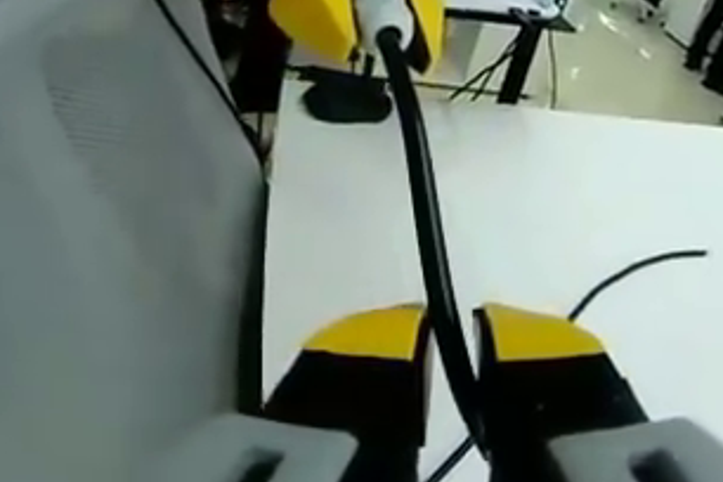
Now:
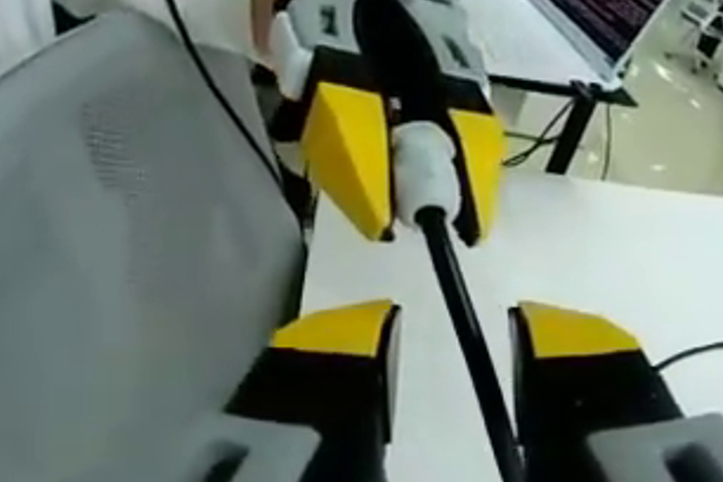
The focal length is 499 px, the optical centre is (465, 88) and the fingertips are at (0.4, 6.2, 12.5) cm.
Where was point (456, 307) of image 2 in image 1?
[412, 146]
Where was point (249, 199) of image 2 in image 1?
[209, 133]
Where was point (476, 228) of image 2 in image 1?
[427, 58]
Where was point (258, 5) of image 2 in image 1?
out of view
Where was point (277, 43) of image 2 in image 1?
out of view
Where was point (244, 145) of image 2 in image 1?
[202, 76]
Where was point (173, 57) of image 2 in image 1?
out of view
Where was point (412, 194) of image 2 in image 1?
[372, 19]
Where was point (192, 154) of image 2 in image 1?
[155, 84]
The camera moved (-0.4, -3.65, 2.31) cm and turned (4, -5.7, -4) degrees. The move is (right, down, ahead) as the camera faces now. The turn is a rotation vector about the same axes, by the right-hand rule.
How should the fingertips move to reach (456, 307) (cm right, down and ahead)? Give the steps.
Same point in image 1: (412, 146)
Lens distortion: too large to triangulate
Depth by eye ≈ 11.4 cm
Right of the camera ≈ -0.2 cm
Down from the camera ≈ 5.4 cm
Offset = (right, down, depth) − fingertips = (-0.2, 5.4, 11.4) − (0.4, 6.2, 12.5) = (-0.6, -0.8, -1.1) cm
Between the fingers? yes
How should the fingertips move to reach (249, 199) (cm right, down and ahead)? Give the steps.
Same point in image 1: (209, 133)
Lens distortion: too large to triangulate
Depth by eye ≈ 33.0 cm
Right of the camera ≈ -15.6 cm
Down from the camera ≈ 8.1 cm
Offset = (right, down, depth) − fingertips = (-15.6, 8.1, 33.0) − (0.4, 6.2, 12.5) = (-16.0, 1.9, 20.5) cm
Between the fingers? no
